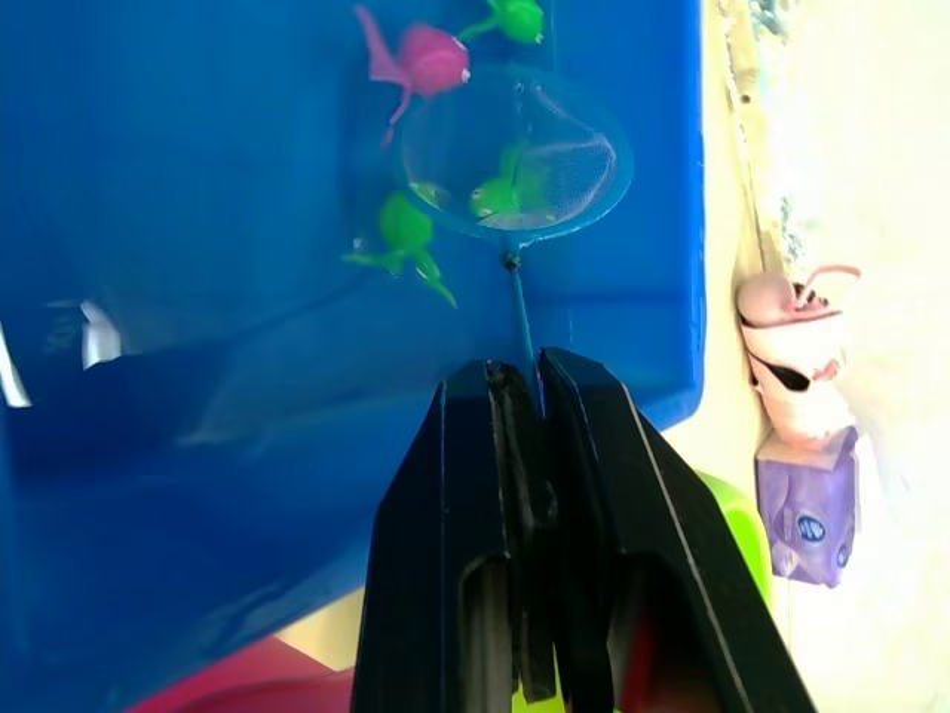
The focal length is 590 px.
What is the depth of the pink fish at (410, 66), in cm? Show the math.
Physical size ~ 2.8 cm
Edge pixels: (370, 75), (467, 54)
Size in the image = sqrt((467 - 370)**2 + (75 - 54)**2) = 99 px
Depth = focal length * physical size / size in the image = 590 * 2.8 / 99 = 16.7 cm
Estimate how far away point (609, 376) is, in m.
0.08
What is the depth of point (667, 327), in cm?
20.5
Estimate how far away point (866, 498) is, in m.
0.54
